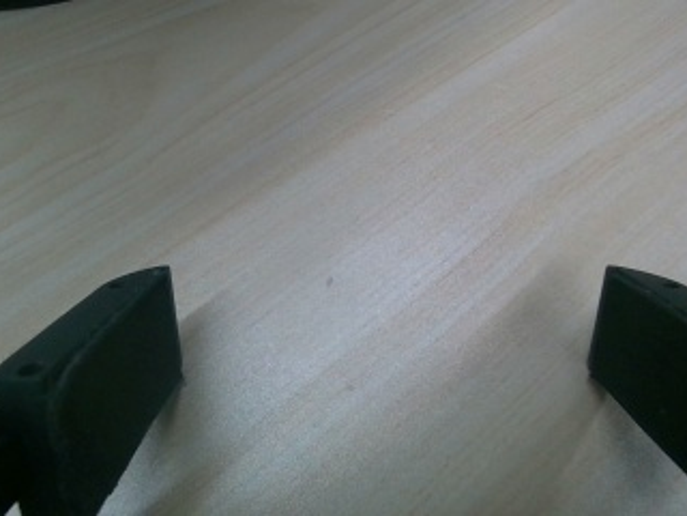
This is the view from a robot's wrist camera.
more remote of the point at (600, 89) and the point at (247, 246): the point at (600, 89)
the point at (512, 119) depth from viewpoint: 14 cm
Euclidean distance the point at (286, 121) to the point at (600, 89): 10 cm
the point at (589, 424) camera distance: 10 cm
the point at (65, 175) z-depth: 12 cm
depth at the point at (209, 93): 14 cm
